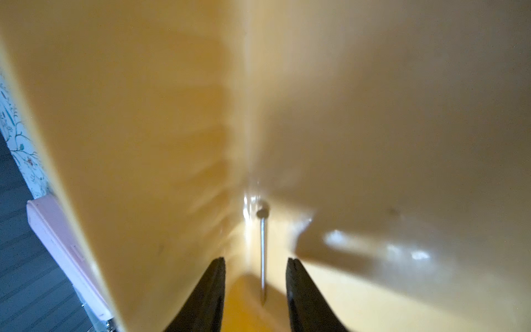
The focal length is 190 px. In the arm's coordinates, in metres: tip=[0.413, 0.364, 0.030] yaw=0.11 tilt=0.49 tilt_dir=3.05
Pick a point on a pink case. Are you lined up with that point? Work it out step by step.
Pink case: at (47, 218)
Where the gripper would land: (269, 251)
Gap right in the image ≈ -0.335 m
Gap up in the image ≈ -0.084 m, ignoring height (the point only appears above the landing spot because of the viewpoint)
Image right, in the arm's axes = (cos(yaw), sin(yaw)) = (cos(0.11), sin(0.11)) = (0.994, 0.110)
Image up, in the arm's axes = (-sin(yaw), cos(yaw)) = (-0.110, 0.994)
Move = gap right × image right + gap up × image up = -0.335 × (0.994, 0.110) + (-0.084) × (-0.110, 0.994) = (-0.324, -0.120) m
New position = tip + move = (0.413, 0.364) + (-0.324, -0.120) = (0.089, 0.244) m
Length of the move = √((-0.324)² + (-0.120)²) = 0.346 m
Lined up (within 0.02 m)? 0.346 ≥ 0.02, so no
